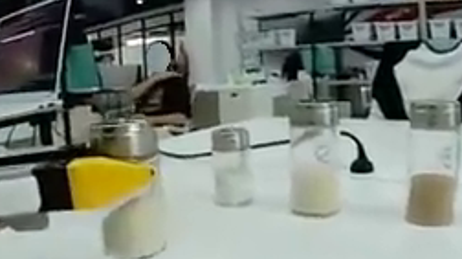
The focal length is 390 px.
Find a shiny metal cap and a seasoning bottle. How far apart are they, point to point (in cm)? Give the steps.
Shiny metal cap: pixel (129, 138), depth ≈ 22.7 cm
Seasoning bottle: pixel (316, 184), depth ≈ 39.8 cm
Offset across the image ≈ 16.0 cm
Depth offset = 39.8 − 22.7 = 17.1 cm
Total distance = √(offset across the image² + depth offset²) = √(16.0² + 17.1²) = 23.4 cm
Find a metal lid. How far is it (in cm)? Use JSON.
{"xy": [426, 112], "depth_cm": 33.9}
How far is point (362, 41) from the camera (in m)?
5.000
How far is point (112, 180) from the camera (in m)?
0.210
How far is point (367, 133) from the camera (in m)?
0.910
